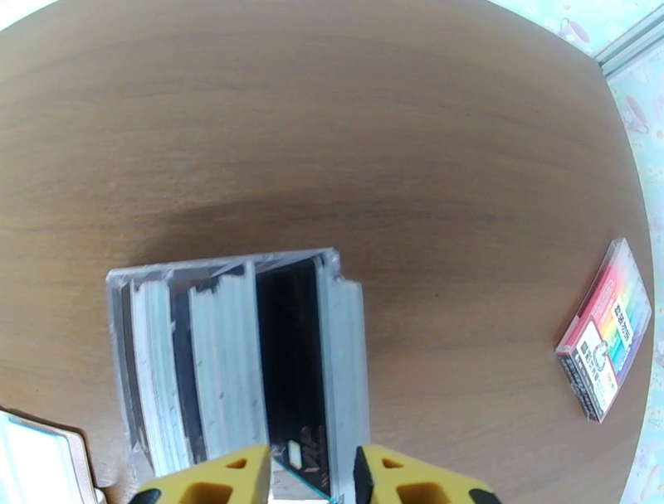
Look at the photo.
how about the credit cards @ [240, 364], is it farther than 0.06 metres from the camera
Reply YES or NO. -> YES.
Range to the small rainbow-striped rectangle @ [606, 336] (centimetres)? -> 20.8 centimetres.
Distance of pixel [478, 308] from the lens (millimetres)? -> 207 millimetres.
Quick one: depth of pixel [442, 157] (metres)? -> 0.213 metres.
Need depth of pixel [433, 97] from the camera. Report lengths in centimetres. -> 21.7 centimetres.
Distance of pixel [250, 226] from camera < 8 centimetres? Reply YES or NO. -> NO.
